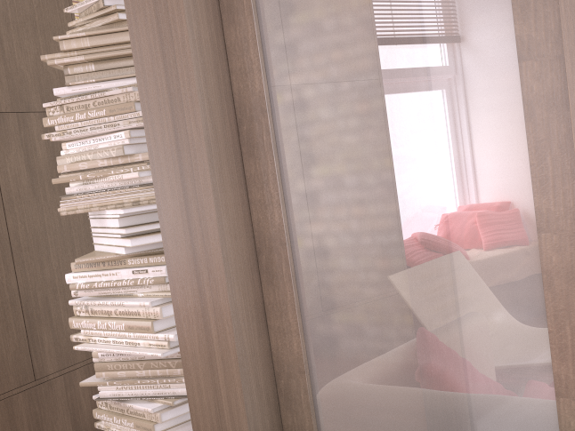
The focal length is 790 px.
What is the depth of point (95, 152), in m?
3.04
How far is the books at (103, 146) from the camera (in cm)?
304.9
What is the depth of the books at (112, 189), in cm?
307.2
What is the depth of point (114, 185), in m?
3.06
